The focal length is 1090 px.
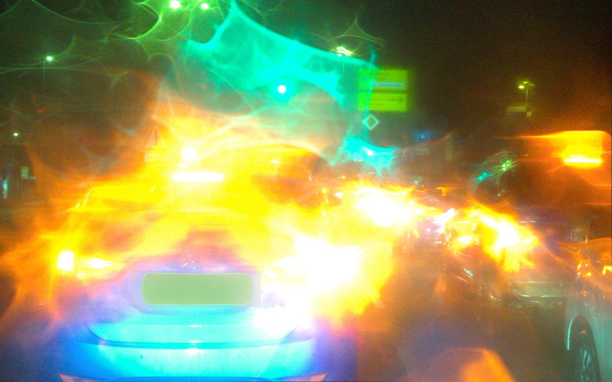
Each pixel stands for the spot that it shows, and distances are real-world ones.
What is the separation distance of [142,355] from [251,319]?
0.59 metres

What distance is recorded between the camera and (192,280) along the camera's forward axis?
18.5 ft

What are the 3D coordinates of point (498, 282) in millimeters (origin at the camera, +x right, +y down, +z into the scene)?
(1748, 849, 9811)

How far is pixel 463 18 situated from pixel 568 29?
4686 mm

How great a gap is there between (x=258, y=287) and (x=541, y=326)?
15.7ft

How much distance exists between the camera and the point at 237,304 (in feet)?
18.3

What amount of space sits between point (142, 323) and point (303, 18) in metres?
44.6

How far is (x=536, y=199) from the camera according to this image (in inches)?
385

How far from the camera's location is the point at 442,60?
1952 inches

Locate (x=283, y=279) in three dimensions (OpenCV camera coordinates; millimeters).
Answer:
(-108, 477, 5666)

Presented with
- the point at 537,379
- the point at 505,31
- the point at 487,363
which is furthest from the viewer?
the point at 505,31

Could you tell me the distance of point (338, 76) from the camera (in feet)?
164

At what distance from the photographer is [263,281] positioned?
5633 mm

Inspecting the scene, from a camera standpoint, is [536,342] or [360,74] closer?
[536,342]

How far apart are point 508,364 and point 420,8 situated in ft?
136

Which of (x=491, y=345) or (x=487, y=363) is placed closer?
(x=487, y=363)

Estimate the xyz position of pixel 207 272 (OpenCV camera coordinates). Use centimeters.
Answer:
(-50, 44, 563)

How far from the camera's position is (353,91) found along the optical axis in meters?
49.9

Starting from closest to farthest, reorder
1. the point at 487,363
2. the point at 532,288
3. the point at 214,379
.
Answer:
the point at 214,379
the point at 487,363
the point at 532,288

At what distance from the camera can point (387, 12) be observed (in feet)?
162

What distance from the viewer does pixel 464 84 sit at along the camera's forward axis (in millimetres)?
49558

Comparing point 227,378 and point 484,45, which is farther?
point 484,45

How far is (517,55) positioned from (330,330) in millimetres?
44283
